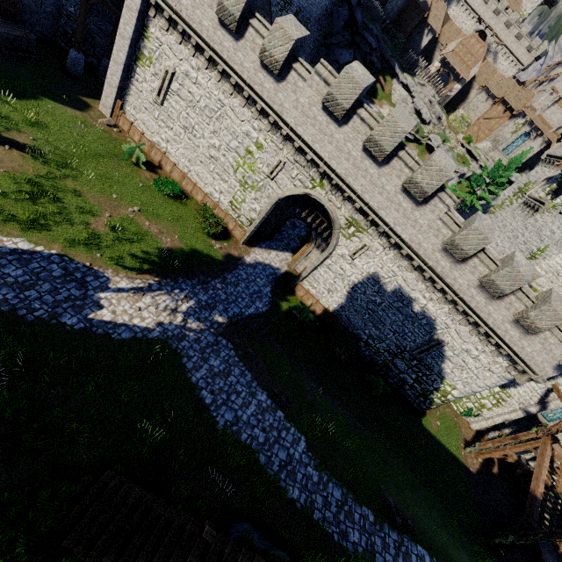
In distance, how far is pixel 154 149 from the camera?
19922mm

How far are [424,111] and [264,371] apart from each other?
4792 cm

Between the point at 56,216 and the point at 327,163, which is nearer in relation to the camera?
the point at 56,216

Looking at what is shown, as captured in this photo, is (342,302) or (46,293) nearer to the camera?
(46,293)

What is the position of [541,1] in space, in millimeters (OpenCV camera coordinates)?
(48702, -52316, 52562)

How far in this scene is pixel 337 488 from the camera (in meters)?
12.1

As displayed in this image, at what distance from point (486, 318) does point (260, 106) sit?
18.2 meters

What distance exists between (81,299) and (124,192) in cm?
788

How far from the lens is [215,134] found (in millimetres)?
18062

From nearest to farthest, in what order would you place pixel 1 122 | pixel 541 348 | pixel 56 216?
pixel 56 216 < pixel 1 122 < pixel 541 348

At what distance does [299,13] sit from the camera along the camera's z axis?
28.3 meters

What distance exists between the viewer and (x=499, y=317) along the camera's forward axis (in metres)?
16.6

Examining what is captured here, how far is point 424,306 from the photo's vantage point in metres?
18.4

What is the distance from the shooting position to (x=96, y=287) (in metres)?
12.5

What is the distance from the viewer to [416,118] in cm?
4462

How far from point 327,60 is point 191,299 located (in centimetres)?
3927

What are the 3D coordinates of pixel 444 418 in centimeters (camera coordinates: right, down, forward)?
(1411, 1184, 2420)

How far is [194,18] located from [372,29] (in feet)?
111

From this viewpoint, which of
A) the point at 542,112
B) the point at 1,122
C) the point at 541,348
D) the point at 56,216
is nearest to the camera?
the point at 56,216

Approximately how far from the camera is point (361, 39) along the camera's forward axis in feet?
124

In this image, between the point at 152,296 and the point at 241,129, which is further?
the point at 241,129

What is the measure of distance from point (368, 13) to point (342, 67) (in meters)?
7.53

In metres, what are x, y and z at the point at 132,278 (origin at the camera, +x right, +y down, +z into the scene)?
(-7.31, -0.11, 13.80)
